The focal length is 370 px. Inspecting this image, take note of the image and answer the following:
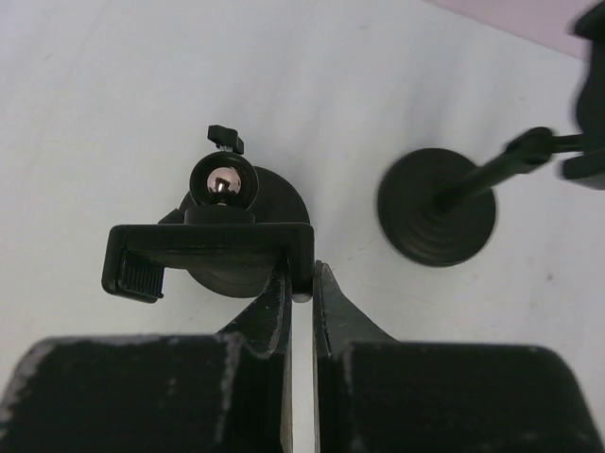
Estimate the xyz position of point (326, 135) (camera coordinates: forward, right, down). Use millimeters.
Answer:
(360, 19, -91)

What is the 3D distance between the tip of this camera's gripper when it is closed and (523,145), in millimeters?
157

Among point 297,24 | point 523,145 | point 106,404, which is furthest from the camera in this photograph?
point 297,24

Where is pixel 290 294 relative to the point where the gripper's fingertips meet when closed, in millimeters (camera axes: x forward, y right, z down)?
(-44, -3, 2)

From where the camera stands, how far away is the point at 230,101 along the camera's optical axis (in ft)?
1.18

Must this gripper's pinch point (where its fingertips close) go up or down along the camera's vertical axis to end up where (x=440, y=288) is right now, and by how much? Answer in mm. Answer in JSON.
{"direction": "down", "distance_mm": 38}

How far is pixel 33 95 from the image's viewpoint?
349 millimetres

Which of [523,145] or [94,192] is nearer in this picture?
[523,145]

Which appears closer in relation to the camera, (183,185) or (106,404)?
(106,404)

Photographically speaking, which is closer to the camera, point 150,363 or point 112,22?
point 150,363

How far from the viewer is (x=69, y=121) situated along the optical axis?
13.64 inches

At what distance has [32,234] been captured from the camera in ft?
1.07

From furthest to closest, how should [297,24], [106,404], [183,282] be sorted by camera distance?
1. [297,24]
2. [183,282]
3. [106,404]

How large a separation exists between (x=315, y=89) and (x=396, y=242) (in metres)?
0.17

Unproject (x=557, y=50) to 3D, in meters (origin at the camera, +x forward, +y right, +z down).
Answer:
(0.392, 0.269, -0.192)

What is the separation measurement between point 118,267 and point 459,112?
0.35m

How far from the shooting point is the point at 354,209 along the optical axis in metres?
0.35

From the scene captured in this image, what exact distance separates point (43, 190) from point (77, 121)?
0.07 m

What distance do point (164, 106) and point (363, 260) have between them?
241mm

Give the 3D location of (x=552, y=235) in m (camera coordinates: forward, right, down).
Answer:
(0.356, 0.239, 0.006)

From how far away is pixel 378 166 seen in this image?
1.174 ft

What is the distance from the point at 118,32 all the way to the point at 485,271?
1.407 feet

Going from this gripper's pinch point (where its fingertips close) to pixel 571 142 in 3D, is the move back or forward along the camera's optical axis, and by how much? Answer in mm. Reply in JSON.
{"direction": "forward", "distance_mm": 43}

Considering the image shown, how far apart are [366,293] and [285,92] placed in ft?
0.69

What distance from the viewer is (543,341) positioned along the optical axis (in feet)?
1.10

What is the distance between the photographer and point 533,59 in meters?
0.39

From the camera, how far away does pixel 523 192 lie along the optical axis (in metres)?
0.36
